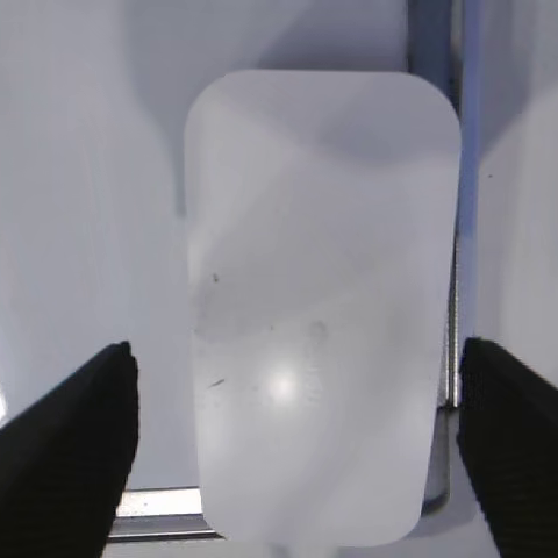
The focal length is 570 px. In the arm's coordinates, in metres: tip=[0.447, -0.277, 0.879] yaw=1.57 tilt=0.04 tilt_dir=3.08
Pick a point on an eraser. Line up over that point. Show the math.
Eraser: at (321, 302)
Spot straight below the gripper: (293, 319)
Error right in the picture ≈ 0.007 m
Error up in the picture ≈ 0.005 m
Picture right, in the arm's axes = (cos(yaw), sin(yaw)) = (cos(1.57), sin(1.57)) = (0.001, 1.000)
Picture up, in the arm's axes = (-sin(yaw), cos(yaw)) = (-1.000, 0.001)
Move = error right × picture right + error up × picture up = 0.007 × (0.001, 1.000) + 0.005 × (-1.000, 0.001) = (-0.005, 0.007) m
Goal = tip + move = (0.447, -0.277) + (-0.005, 0.007) = (0.442, -0.270) m
Length of the move = √((-0.005)² + 0.007²) = 0.009 m
Lined up to begin with (within 0.02 m)? 0.009 < 0.02, so yes
